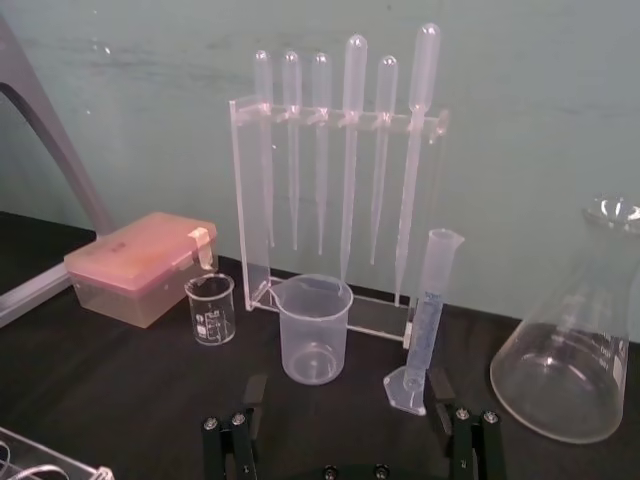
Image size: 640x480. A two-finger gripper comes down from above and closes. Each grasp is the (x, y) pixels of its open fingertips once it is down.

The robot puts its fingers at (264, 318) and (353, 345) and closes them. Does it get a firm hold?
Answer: Yes

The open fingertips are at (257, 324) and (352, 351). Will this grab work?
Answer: Yes

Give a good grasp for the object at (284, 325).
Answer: [[257, 325], [365, 326]]

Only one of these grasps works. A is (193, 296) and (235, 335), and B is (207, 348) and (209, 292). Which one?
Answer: A

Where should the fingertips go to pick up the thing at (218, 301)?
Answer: [[184, 305], [238, 328]]

